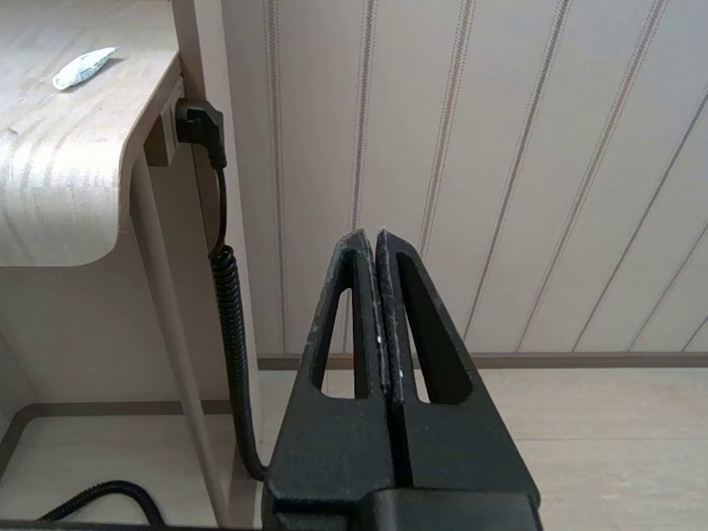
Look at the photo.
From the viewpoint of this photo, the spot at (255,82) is 623 millimeters away.
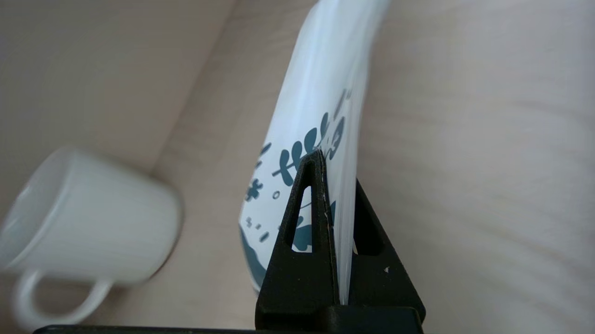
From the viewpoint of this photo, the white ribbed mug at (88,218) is 207 millimeters away.
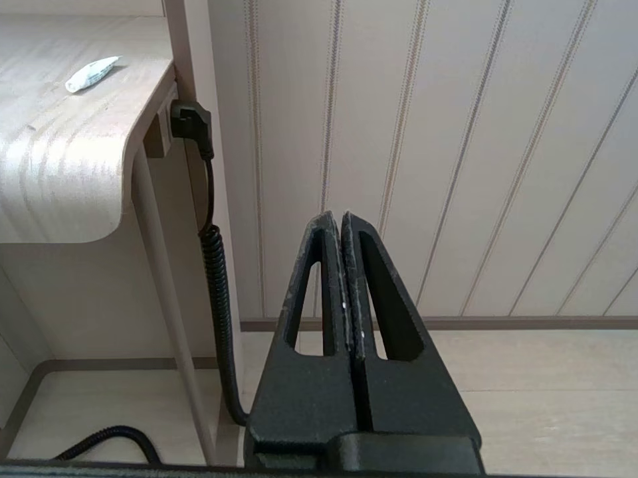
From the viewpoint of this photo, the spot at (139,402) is 876 millimeters away.
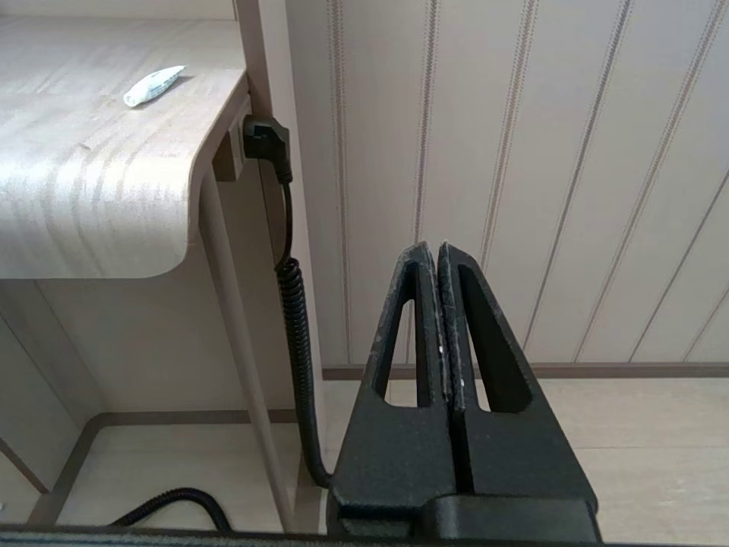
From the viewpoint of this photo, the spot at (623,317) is 887 millimeters away.
